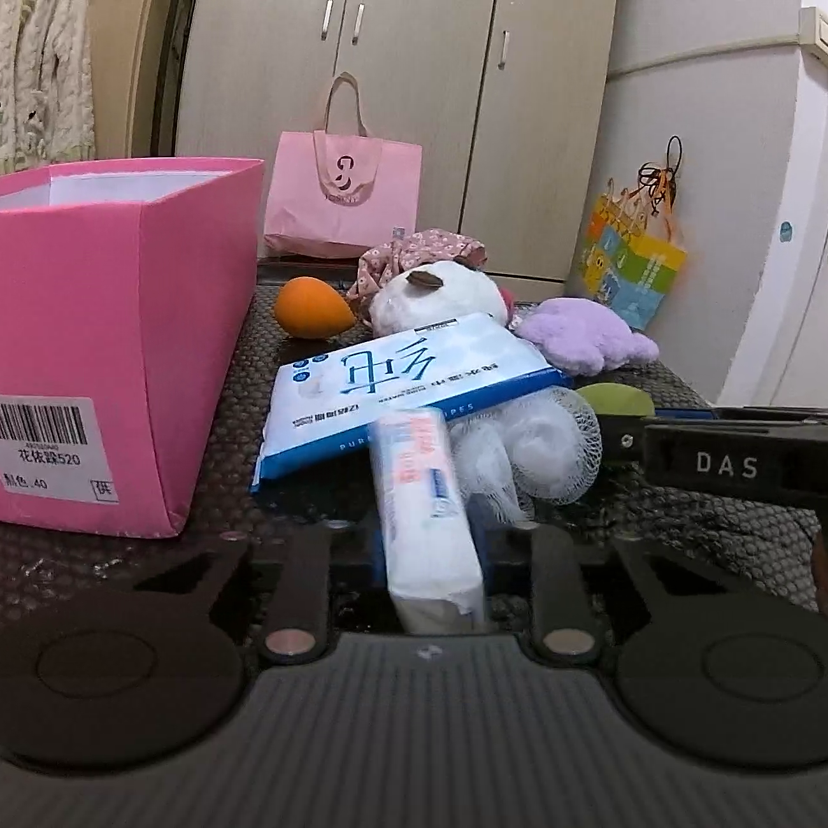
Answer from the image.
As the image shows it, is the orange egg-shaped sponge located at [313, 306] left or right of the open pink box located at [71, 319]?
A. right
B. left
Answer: A
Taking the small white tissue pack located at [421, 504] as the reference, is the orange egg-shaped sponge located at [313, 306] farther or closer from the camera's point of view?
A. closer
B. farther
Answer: B
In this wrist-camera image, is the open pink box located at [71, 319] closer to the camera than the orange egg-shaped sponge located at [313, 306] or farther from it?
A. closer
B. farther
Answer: A
